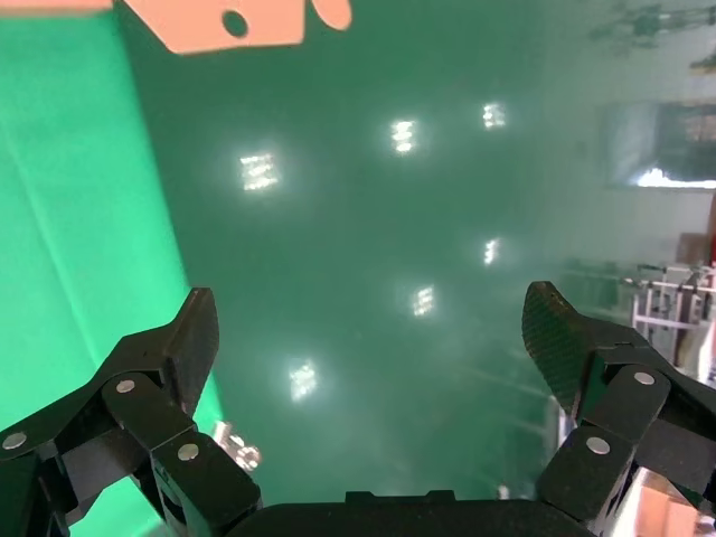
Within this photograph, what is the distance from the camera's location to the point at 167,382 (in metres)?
0.11

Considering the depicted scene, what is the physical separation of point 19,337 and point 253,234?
0.760 feet

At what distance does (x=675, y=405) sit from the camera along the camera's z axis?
103mm

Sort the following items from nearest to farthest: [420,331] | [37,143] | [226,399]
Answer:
1. [37,143]
2. [226,399]
3. [420,331]

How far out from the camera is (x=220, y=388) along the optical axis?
50.4cm

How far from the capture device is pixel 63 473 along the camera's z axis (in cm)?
8.7

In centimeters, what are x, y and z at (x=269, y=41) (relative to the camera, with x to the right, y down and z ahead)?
(-9.3, -23.4, 50.2)

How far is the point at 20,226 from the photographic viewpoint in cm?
35.4

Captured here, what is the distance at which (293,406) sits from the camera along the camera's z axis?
583 millimetres

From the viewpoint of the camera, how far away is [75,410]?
93mm

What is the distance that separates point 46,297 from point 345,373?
14.82 inches

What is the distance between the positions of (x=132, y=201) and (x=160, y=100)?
0.308ft

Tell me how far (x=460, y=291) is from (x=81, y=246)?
61.9cm

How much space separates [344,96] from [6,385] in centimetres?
45.3

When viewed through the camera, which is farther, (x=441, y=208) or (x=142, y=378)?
(x=441, y=208)

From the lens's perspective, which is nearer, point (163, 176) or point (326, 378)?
point (163, 176)

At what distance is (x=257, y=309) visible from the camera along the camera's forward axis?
528 millimetres

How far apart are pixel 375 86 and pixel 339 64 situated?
0.227 ft

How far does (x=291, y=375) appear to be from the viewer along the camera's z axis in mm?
576

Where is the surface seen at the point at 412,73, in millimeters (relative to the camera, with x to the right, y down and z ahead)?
(75, -272, 686)

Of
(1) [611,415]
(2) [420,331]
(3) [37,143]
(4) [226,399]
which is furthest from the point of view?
(2) [420,331]

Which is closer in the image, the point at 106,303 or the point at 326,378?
the point at 106,303

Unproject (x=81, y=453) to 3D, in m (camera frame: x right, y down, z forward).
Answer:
(-0.053, 0.035, 0.090)
